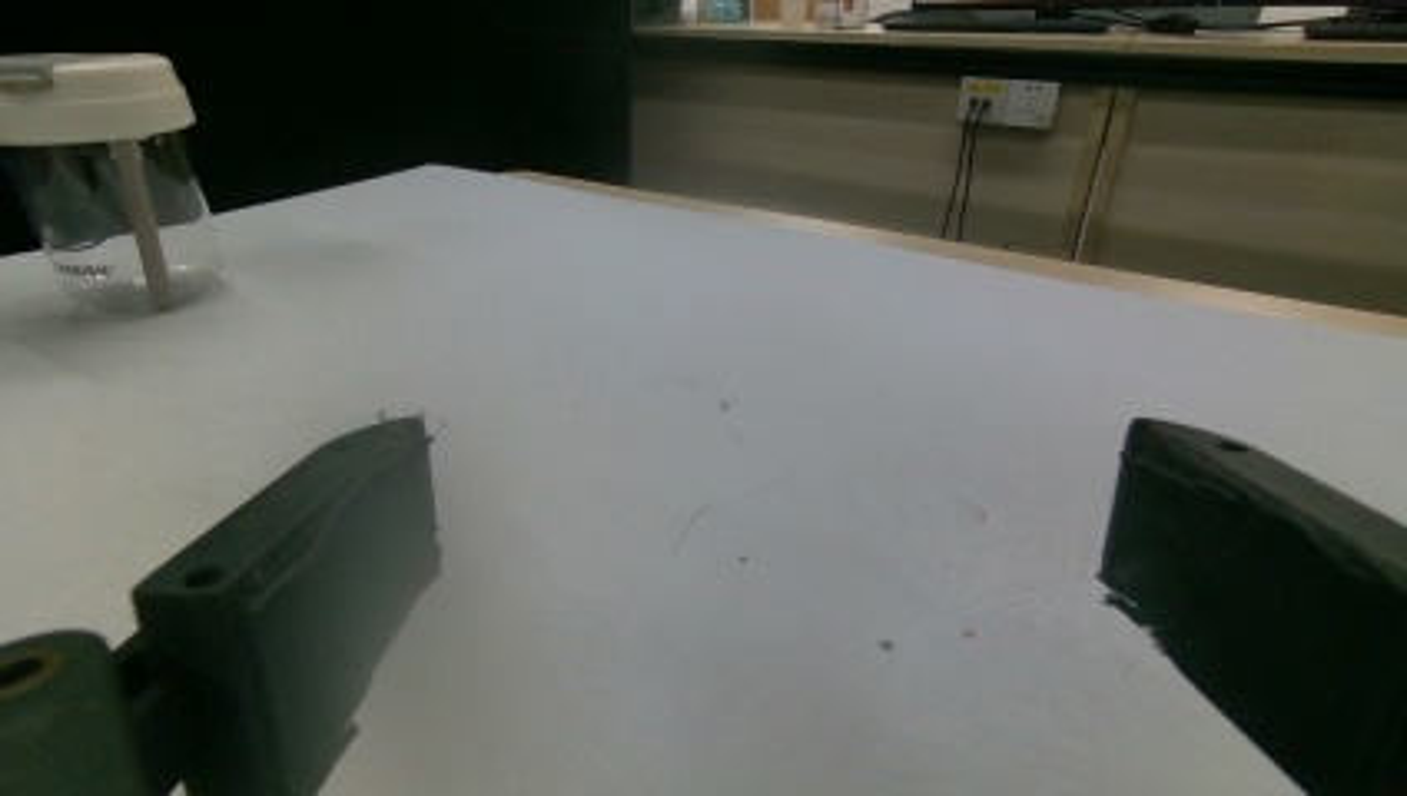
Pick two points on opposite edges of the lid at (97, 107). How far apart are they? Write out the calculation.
Physical span ≈ 3.6 cm
Edge pixels: (97, 54), (97, 140)
Apparent span = 140 - 54 = 86 px
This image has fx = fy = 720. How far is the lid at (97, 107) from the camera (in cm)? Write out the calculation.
Distance from the camera = focal length * physical span / apparent span = 720 * 3.6 / 86 = 30.1 cm
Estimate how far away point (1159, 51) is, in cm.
115.3
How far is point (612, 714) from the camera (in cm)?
16.3
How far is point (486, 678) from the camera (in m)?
0.172
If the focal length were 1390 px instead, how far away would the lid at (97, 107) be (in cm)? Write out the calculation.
Distance from the camera = focal length * physical span / apparent span = 1390 * 3.6 / 86 = 58.2 cm
